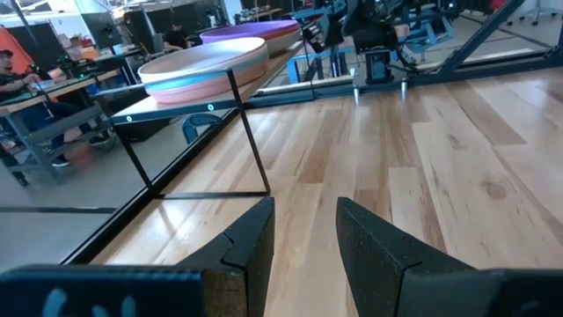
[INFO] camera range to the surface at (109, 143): 3.6 m.
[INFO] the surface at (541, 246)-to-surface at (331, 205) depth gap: 0.1 m.
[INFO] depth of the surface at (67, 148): 3.2 m.
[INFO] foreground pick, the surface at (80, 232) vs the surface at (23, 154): The surface at (80, 232).
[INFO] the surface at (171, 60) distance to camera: 0.5 m.
